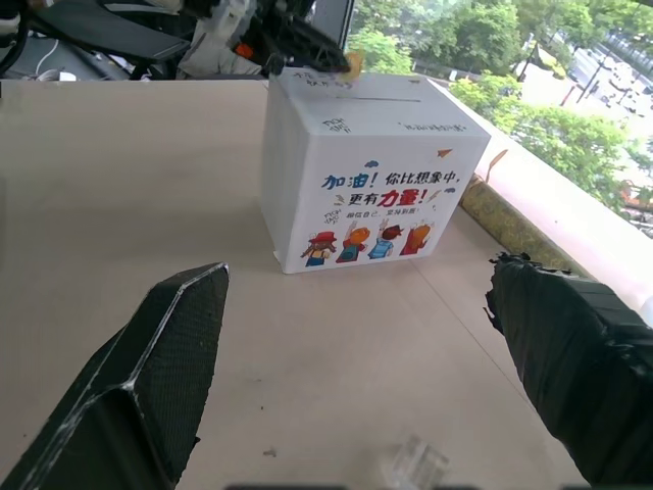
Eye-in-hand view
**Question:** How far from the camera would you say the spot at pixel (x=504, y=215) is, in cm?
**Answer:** The camera is 44.5cm from the spot at pixel (x=504, y=215).

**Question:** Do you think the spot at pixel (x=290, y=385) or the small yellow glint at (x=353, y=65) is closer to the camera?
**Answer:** The spot at pixel (x=290, y=385) sits closer.

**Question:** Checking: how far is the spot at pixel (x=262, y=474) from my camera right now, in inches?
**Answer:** Looks like 9.7in.

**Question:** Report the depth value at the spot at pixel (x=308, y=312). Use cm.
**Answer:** It's roughly 34.6cm from the lens.

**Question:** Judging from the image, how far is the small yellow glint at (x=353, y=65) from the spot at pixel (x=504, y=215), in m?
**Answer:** Estimated: 0.235m.

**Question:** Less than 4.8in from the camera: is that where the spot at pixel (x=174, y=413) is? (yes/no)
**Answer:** yes

